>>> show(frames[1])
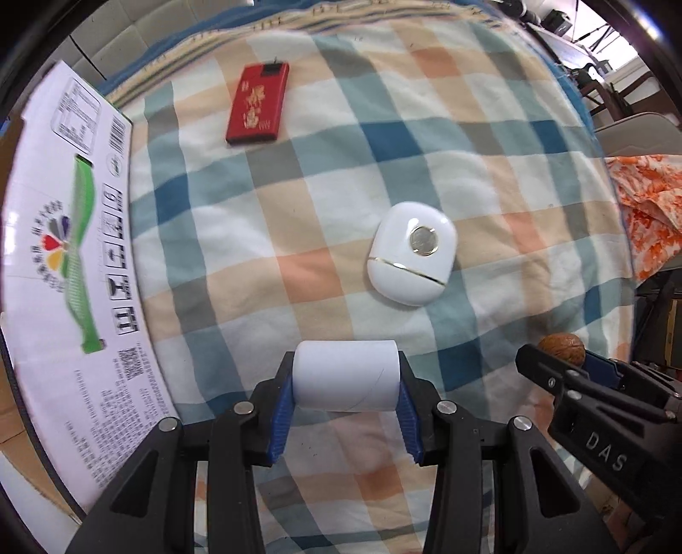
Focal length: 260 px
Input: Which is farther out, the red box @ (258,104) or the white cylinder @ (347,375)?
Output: the red box
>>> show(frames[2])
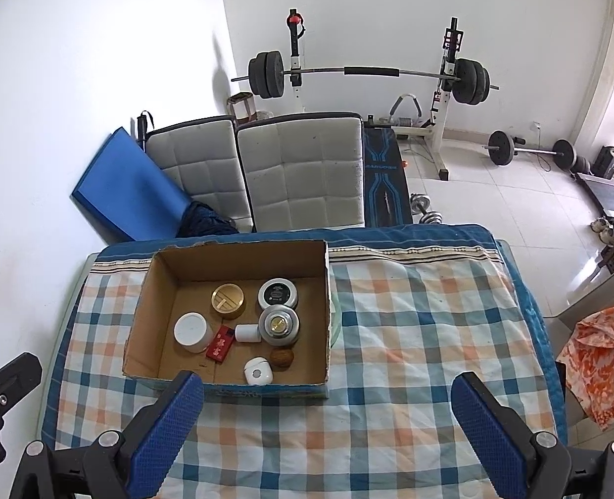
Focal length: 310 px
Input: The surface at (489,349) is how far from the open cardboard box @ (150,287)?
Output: 658 mm
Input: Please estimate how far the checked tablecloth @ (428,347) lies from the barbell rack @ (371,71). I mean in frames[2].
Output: 1753 mm
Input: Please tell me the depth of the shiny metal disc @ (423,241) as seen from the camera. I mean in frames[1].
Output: 140 mm
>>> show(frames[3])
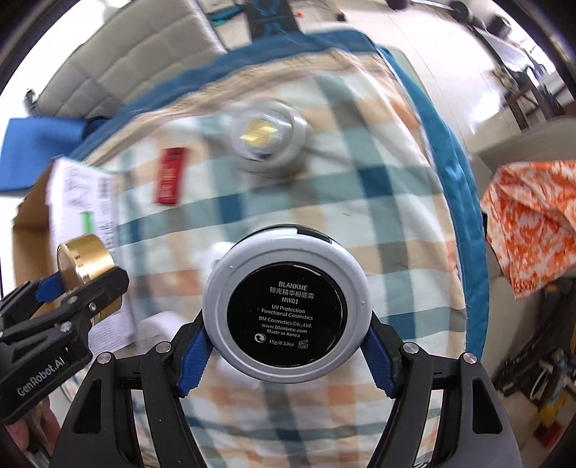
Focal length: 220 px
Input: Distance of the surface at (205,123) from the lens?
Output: 213 mm
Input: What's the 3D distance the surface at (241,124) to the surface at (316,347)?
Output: 194 mm
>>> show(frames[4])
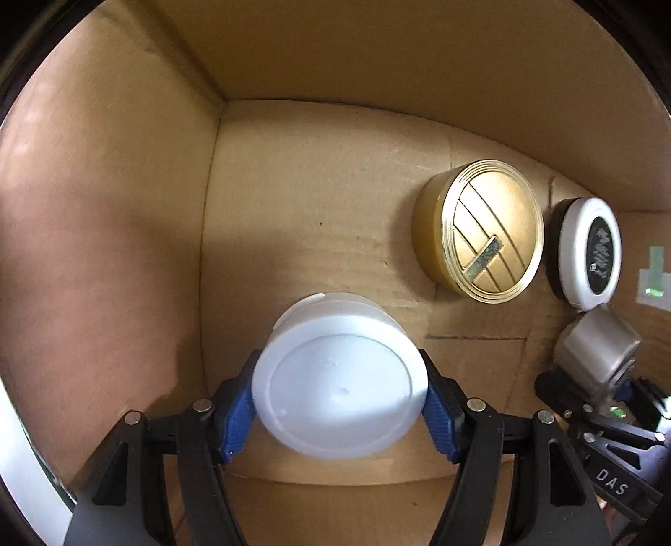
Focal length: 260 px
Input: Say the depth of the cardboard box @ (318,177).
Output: 120 mm
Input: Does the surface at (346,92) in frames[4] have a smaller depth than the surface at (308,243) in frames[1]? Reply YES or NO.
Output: YES
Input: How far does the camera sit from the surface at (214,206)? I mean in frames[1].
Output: 145 mm
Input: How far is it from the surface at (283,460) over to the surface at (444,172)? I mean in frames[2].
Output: 2036 mm
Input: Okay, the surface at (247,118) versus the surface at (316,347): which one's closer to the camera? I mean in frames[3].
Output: the surface at (316,347)
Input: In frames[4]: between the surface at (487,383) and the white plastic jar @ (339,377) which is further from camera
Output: the surface at (487,383)
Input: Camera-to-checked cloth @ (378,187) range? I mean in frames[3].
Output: 186 mm
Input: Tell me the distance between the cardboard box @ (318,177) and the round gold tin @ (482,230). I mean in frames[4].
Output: 83 mm
